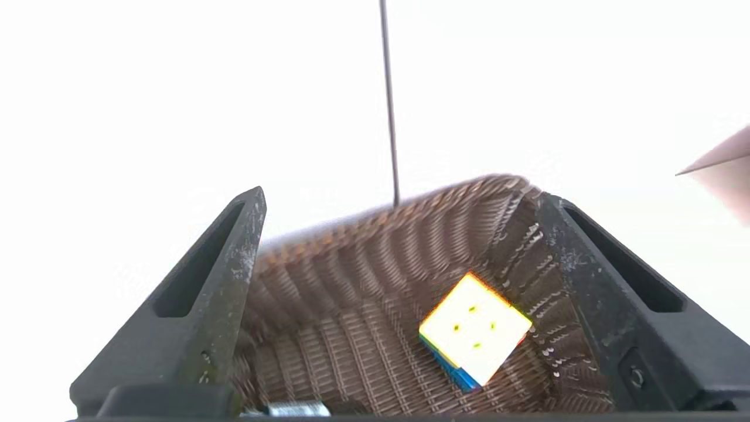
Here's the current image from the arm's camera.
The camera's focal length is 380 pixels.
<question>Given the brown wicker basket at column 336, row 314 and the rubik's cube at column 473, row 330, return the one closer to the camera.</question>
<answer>The rubik's cube is closer to the camera.</answer>
